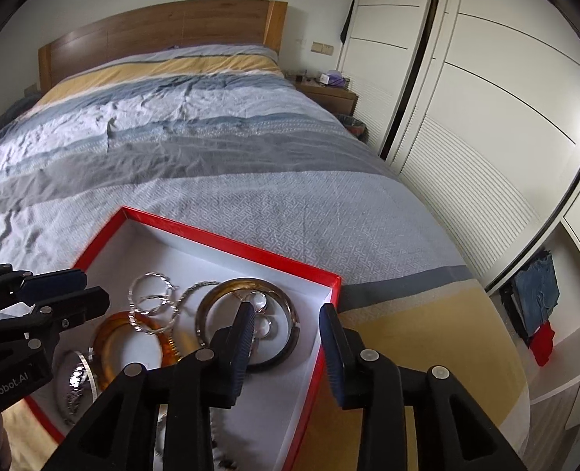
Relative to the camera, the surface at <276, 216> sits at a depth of 25 cm.
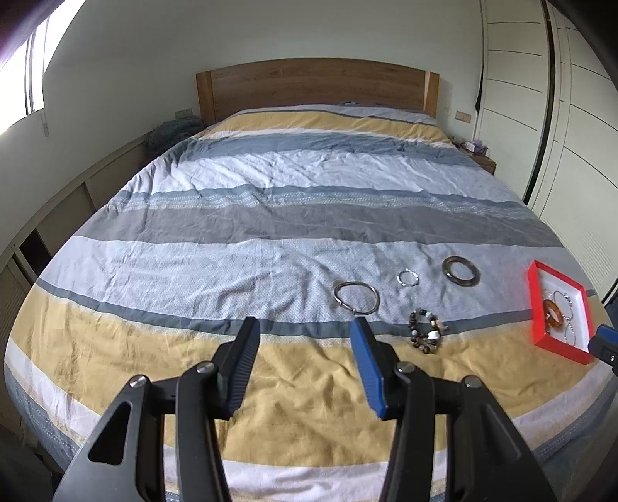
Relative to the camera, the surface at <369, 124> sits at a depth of 121 cm.
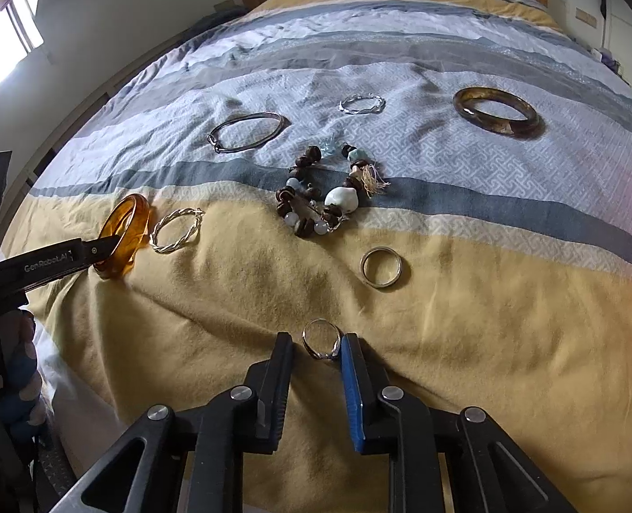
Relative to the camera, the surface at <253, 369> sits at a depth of 9 cm.
